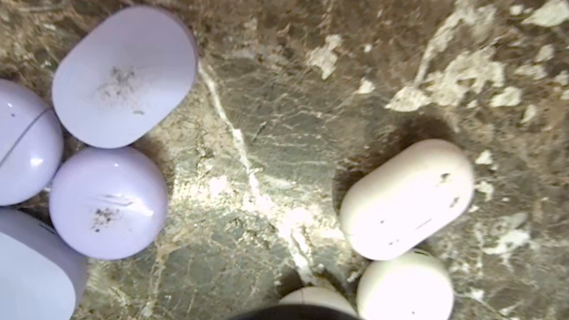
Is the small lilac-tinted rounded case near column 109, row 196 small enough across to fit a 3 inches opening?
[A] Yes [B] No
A
